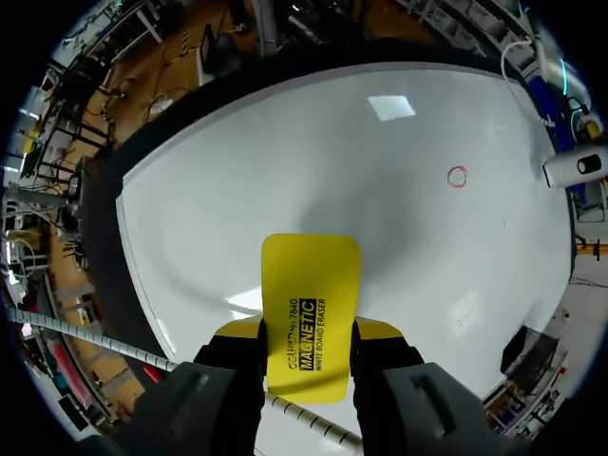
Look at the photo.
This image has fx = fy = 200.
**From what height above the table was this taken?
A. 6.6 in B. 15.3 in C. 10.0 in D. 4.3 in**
A

